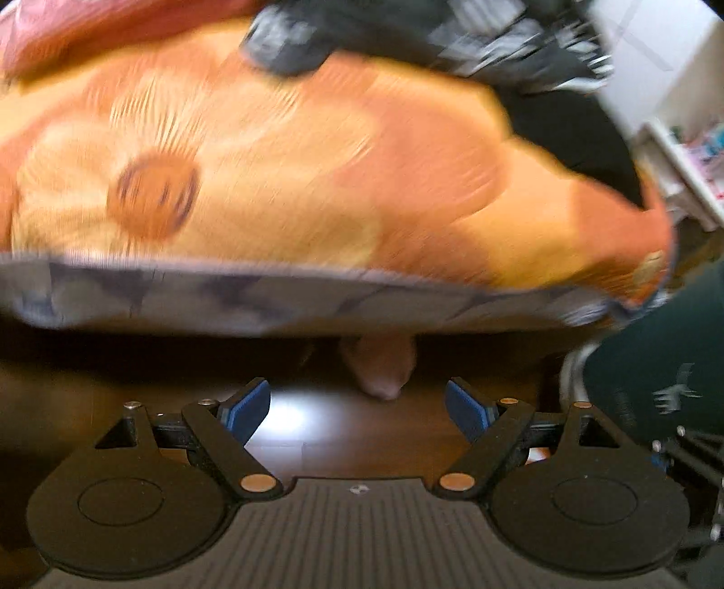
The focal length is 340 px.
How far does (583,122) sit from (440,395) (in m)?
0.497

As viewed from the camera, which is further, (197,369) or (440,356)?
(440,356)

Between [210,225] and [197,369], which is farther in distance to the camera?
[197,369]

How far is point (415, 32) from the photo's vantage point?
30.4 cm

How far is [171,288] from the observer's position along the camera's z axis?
0.820ft

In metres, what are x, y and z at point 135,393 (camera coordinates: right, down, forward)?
(-0.390, 0.160, 0.488)

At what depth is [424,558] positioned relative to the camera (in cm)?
4.0

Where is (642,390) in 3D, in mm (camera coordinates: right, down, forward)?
(389, 120, 330)

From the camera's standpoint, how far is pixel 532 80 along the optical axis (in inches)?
12.11

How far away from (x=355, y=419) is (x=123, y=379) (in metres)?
0.425

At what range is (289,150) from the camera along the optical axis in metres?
0.233

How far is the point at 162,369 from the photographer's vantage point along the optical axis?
516 millimetres

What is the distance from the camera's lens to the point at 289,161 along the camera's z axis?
0.753ft

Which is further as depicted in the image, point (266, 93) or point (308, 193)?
point (266, 93)

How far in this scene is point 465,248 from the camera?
10.08 inches

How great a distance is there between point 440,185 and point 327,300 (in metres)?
0.136
